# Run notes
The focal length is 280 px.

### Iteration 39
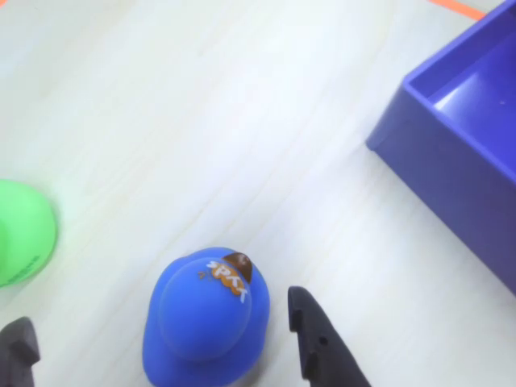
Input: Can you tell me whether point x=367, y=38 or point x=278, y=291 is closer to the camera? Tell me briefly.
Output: Point x=278, y=291, it seems.
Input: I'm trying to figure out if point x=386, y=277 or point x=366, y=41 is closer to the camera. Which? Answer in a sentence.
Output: The nearer one is point x=386, y=277.
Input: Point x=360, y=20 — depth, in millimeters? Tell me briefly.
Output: 181mm, roughly.

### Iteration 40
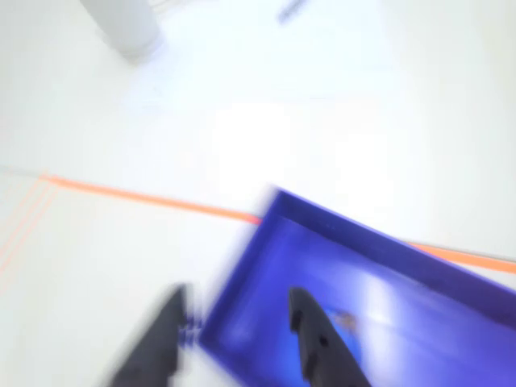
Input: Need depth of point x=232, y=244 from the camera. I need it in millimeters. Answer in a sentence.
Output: It's 234mm away.
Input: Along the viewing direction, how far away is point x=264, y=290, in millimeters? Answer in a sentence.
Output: Point x=264, y=290 sits about 207mm away.
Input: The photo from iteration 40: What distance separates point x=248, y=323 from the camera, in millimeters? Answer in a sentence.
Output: It's 201mm away.
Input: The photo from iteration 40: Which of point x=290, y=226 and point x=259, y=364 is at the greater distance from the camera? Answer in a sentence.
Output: That's point x=290, y=226.
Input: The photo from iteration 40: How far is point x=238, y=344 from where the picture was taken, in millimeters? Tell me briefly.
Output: 197mm from the camera.
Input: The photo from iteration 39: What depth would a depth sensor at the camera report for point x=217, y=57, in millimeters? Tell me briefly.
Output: Roughly 183mm.
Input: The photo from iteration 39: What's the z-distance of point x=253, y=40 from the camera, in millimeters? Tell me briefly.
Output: 182mm from the camera.
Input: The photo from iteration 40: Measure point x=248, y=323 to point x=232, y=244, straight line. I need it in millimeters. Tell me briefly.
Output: Just about 64mm.
